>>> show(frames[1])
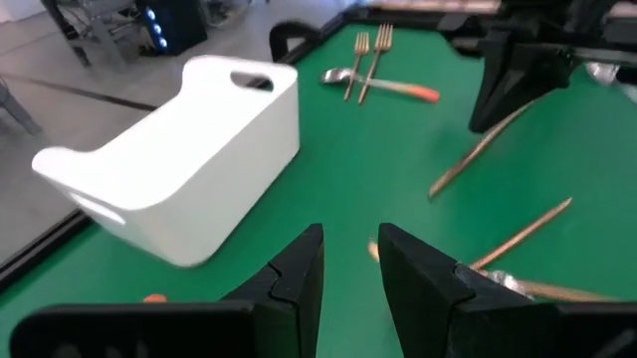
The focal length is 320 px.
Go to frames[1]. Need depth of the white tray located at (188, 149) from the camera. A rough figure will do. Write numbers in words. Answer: three hundred fifty millimetres
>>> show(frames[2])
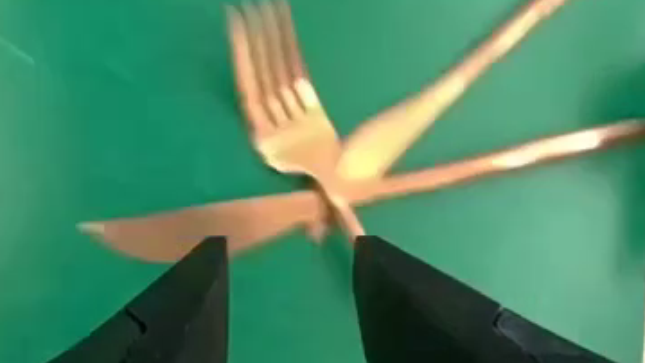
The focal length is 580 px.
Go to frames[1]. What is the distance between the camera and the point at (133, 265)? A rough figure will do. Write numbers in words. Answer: two hundred sixty-three millimetres
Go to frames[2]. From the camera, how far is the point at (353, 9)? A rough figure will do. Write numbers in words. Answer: two hundred millimetres
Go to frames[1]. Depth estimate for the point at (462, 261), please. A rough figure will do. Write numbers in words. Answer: two hundred thirty-four millimetres
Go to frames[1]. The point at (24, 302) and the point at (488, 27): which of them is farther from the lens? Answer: the point at (488, 27)
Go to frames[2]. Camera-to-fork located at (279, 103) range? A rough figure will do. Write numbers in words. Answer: one hundred eighty millimetres
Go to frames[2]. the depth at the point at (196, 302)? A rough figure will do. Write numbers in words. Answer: seventy-six millimetres
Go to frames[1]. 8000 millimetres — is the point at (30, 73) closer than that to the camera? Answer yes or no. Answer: yes
